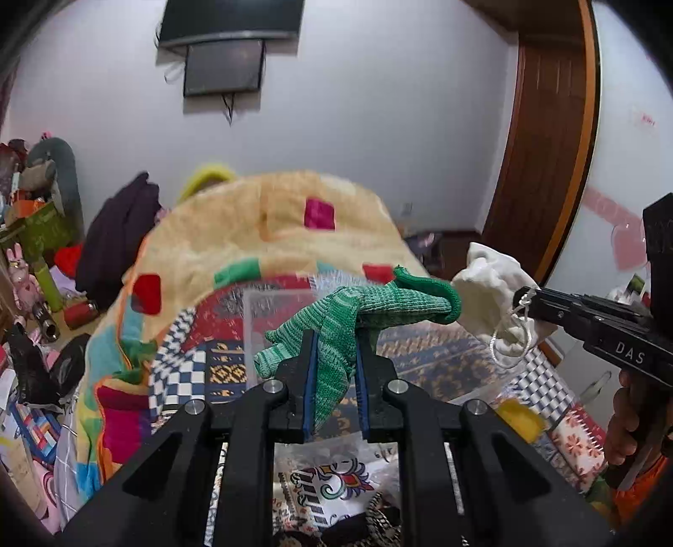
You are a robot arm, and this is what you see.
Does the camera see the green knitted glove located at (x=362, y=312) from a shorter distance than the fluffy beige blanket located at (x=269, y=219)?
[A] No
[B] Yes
B

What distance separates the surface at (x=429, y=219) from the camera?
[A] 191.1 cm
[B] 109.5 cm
A

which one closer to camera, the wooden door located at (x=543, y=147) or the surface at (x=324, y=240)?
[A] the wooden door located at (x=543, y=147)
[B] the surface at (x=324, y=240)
B

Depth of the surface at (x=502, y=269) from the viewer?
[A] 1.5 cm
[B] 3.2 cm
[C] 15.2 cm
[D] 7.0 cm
C

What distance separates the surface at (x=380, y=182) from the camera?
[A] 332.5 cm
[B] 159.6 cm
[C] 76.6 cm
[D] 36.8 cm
B

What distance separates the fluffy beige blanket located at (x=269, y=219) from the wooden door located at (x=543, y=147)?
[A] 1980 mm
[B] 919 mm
A

